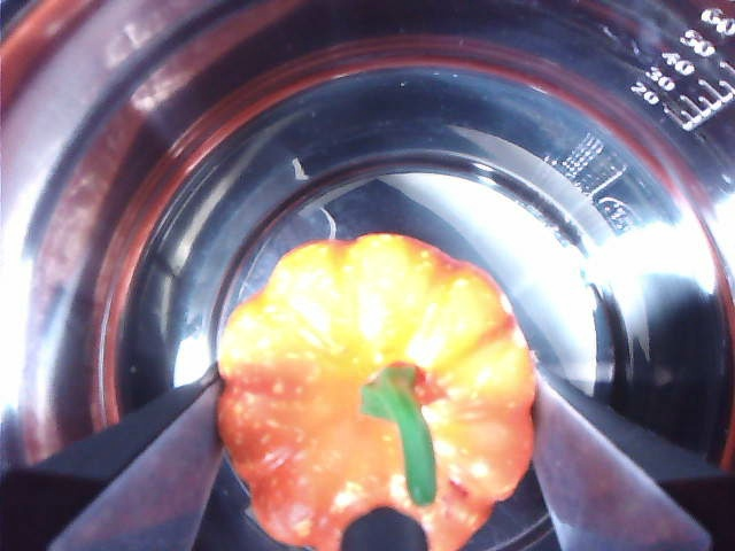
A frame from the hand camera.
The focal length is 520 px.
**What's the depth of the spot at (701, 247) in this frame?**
Estimated at 14.8 centimetres.

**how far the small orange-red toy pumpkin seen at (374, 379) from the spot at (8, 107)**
About 9.6 centimetres, straight-line.

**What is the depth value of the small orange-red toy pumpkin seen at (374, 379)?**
Estimated at 10.3 centimetres.

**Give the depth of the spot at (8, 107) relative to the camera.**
It's 11.0 centimetres away.

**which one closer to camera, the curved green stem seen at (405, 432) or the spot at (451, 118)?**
The curved green stem seen at (405, 432).

